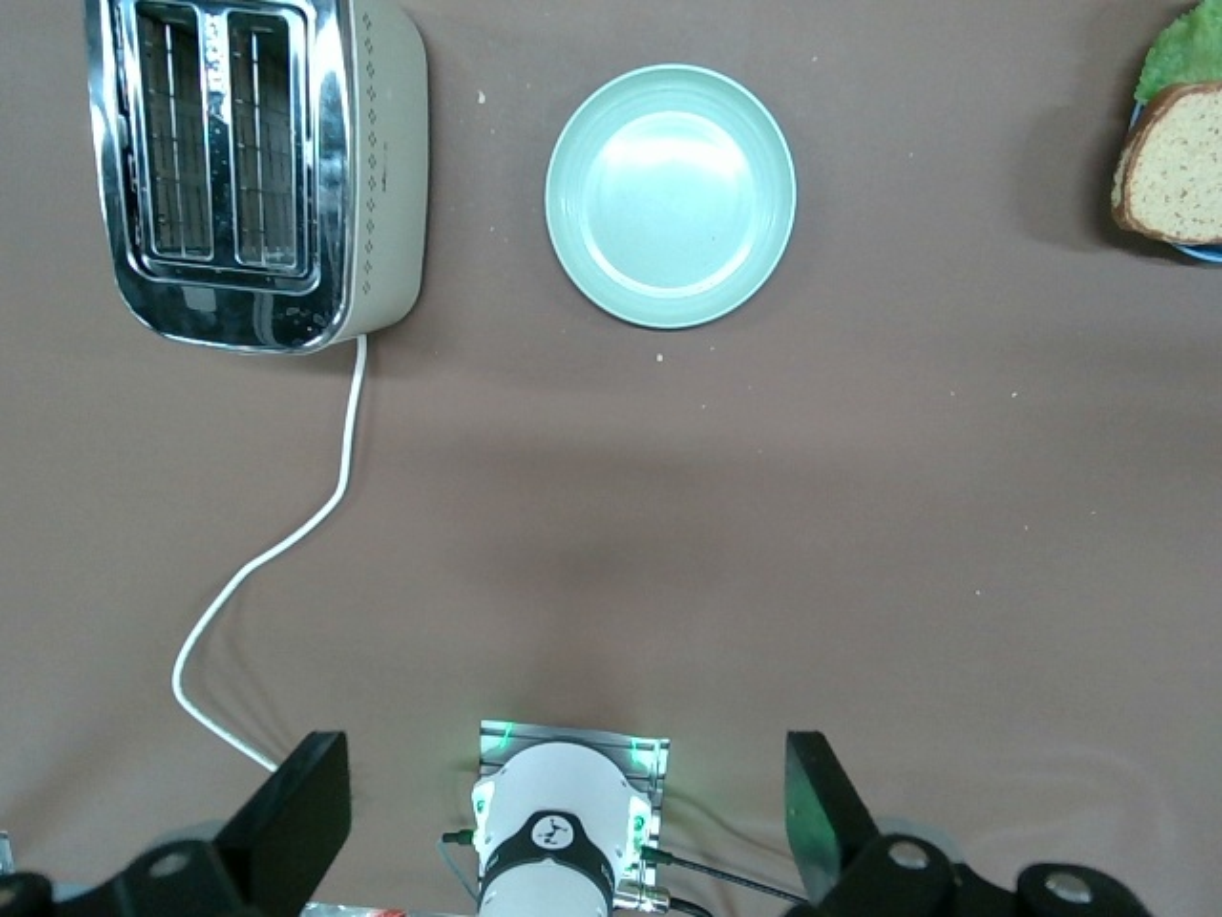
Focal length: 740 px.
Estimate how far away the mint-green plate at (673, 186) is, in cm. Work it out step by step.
True span ≈ 19.8 cm
Edges: (671, 65), (671, 327)
Span in the image = 327 - 65 = 262 px
Depth = focal length × true span / span in the image = 740 × 19.8 / 262 = 55.9 cm
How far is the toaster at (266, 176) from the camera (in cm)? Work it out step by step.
True span ≈ 21.7 cm
Edges: (98, 176), (426, 176)
Span in the image = 426 - 98 = 328 px
Depth = focal length × true span / span in the image = 740 × 21.7 / 328 = 49.0 cm
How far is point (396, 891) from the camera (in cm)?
83.3
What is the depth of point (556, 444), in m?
0.67
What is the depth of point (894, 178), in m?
0.60
